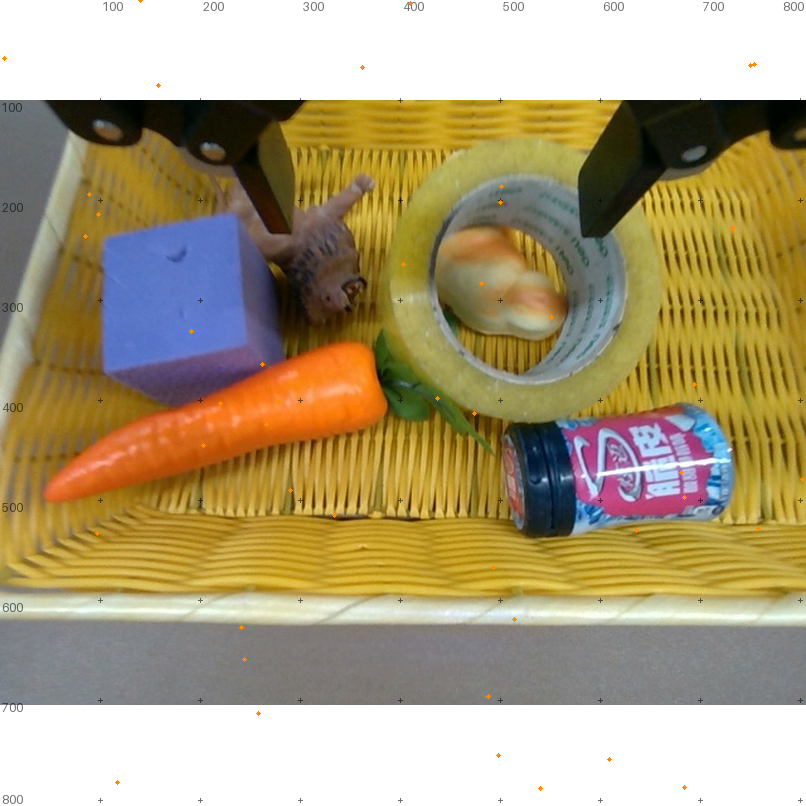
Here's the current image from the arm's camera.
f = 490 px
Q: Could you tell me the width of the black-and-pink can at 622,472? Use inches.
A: 1.6
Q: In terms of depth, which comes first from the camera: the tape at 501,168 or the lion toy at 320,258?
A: tape
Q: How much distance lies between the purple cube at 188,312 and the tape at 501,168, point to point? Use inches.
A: 5.4
